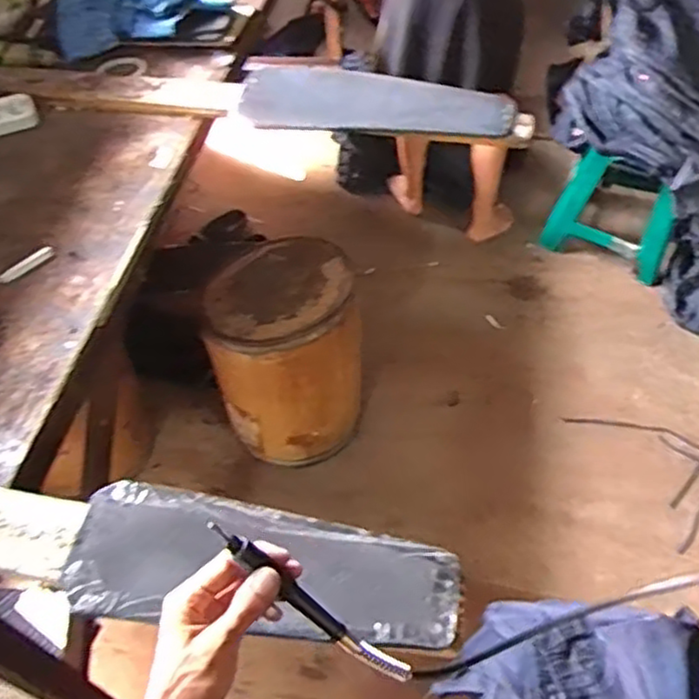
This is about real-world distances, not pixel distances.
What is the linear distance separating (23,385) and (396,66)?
61.28 inches

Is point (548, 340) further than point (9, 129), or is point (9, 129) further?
point (548, 340)

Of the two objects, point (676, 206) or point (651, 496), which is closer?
point (651, 496)

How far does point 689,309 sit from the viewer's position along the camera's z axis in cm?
230.4

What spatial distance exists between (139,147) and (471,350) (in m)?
1.262

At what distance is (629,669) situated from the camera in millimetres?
1111

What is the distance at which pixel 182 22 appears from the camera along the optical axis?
1.587m

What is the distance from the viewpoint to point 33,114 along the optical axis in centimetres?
145.1

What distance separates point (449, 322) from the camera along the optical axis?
7.673 ft

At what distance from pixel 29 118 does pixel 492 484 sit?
4.898 ft

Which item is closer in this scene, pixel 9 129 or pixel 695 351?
pixel 9 129

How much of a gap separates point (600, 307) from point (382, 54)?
109.2 centimetres

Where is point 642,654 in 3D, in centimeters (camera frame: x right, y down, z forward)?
(47.2, 49.1, 112.1)

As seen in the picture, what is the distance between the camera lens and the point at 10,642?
1.181 m

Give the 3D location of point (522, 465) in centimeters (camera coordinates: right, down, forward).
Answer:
(49.9, 33.5, 200.8)

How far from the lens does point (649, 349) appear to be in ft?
7.369

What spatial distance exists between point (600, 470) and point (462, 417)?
42.1 cm

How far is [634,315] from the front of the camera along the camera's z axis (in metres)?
2.326

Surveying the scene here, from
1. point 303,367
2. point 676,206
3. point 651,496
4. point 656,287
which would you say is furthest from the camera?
point 656,287

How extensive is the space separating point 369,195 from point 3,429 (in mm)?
2056

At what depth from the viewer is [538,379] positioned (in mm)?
2193

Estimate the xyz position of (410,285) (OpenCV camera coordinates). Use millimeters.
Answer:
(218, -227, 2471)

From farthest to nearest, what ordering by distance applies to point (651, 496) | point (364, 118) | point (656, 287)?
point (656, 287) > point (651, 496) > point (364, 118)
